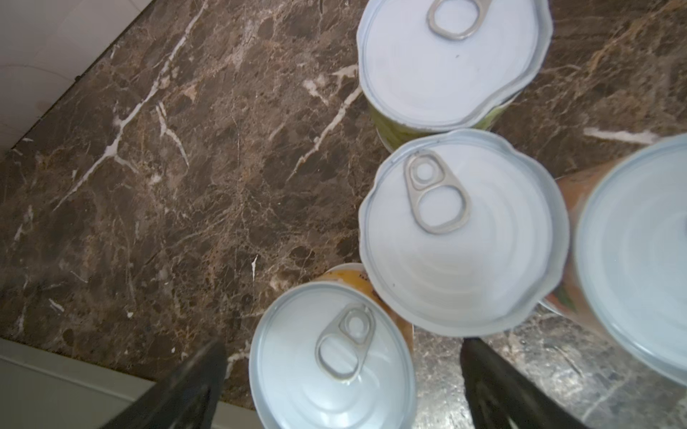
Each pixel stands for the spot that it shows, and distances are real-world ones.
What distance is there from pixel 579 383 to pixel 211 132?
0.960 ft

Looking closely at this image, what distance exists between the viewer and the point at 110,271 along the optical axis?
228 mm

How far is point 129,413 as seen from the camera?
0.060m

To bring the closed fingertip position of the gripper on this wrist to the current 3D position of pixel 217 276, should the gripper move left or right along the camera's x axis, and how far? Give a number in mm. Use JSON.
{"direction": "left", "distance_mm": 101}

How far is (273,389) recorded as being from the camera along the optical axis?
10.8 centimetres

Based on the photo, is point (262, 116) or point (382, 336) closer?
point (382, 336)

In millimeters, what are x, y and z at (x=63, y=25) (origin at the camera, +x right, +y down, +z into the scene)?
(-295, -185, 254)

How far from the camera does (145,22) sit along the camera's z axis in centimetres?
23.8

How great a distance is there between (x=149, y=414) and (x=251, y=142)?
16.9 cm

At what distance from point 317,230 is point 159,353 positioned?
6.88 inches

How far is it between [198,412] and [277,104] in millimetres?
179

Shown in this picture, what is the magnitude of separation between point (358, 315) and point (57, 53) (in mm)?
422

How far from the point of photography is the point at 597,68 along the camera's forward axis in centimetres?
13.5

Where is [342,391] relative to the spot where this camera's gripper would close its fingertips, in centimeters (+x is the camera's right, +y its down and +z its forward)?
(0.1, 2.1, 0.7)

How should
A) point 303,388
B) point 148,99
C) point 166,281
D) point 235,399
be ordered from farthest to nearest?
point 148,99 → point 166,281 → point 235,399 → point 303,388

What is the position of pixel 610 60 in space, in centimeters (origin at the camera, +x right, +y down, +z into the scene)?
(14.8, -7.9, 13.3)

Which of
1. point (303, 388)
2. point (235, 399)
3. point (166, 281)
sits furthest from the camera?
point (166, 281)

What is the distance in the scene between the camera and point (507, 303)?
8.9cm

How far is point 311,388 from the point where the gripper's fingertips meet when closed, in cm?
2.7

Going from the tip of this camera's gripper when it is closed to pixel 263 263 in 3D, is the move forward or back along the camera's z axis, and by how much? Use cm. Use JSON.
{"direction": "forward", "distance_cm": 9.0}

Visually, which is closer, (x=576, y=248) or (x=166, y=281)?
(x=576, y=248)

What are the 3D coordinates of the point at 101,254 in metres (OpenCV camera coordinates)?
(-0.235, 0.039, 0.233)

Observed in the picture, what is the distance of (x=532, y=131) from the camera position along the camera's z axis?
5.55 inches

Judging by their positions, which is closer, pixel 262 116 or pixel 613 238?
pixel 613 238

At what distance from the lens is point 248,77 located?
7.85 inches

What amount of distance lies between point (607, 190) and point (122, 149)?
346 mm

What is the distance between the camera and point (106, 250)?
231 millimetres
